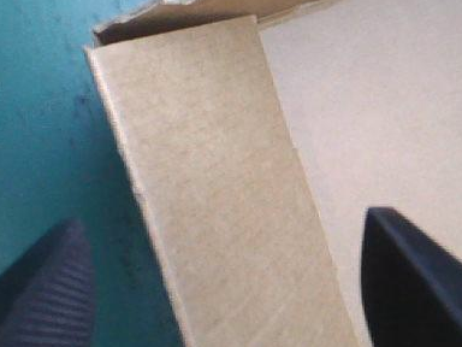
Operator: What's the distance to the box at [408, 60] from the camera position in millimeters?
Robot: 284 mm
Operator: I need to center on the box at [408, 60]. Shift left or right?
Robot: right
